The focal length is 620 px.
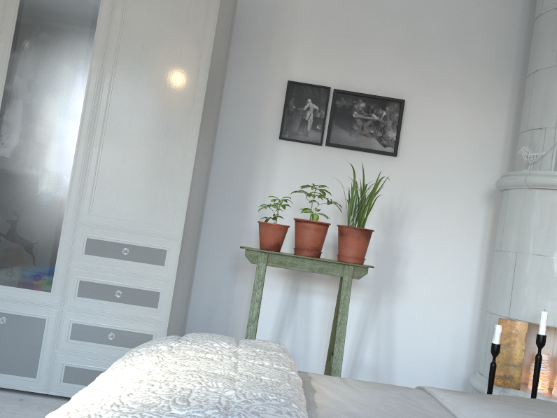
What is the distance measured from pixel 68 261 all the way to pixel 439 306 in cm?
202

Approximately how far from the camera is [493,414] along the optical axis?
3.88ft

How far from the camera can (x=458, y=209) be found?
3.55m

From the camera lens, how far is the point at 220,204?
355 cm

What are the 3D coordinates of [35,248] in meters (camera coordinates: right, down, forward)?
(-1.99, 0.32, 5.17)

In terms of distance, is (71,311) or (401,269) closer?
(71,311)

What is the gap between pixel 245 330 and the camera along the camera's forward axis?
353 centimetres

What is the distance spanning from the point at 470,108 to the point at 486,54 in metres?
0.33

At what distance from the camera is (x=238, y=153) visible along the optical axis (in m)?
3.56

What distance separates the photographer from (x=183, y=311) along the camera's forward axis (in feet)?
10.7

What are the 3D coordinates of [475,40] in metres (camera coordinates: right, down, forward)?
(1.15, -0.99, 3.59)

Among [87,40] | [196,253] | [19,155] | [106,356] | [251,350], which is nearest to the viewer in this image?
[251,350]

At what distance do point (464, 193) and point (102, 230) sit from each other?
79.3 inches

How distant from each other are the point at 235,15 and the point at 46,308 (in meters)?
1.92

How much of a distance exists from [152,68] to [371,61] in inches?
53.5

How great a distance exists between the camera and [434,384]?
3509mm

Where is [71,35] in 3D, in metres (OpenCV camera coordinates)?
(-1.90, -1.59, 5.75)

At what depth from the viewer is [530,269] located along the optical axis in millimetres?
2879

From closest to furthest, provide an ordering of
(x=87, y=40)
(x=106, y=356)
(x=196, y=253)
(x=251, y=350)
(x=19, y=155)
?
(x=251, y=350)
(x=106, y=356)
(x=196, y=253)
(x=19, y=155)
(x=87, y=40)

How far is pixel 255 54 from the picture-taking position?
359cm

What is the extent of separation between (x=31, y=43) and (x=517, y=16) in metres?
4.09

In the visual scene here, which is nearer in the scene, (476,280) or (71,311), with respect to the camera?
(71,311)

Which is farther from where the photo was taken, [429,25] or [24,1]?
[24,1]
